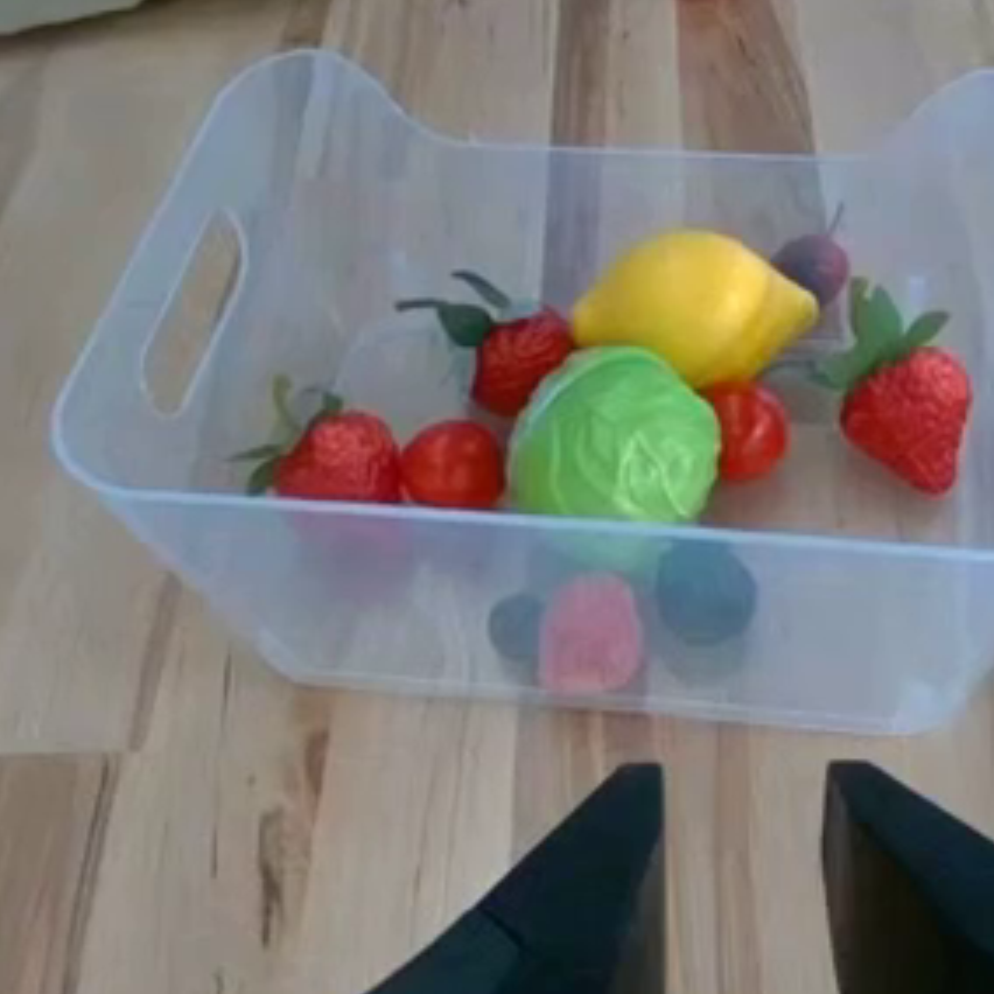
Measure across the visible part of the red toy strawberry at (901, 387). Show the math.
True span: about 4.1 cm
Endpoints: (874, 456), (931, 313)
Apparent span = sqrt((931 - 874)^2 + (456 - 313)^2) = 154 px
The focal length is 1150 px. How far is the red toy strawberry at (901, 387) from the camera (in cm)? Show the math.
Distance = focal length * true span / apparent span = 1150 * 4.1 / 154 = 30.6 cm
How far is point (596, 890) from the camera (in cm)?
7.8
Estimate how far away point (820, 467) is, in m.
0.304
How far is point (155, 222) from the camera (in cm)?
24.5
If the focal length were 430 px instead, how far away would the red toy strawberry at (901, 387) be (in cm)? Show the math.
Distance = focal length * true span / apparent span = 430 * 4.1 / 154 = 11.4 cm
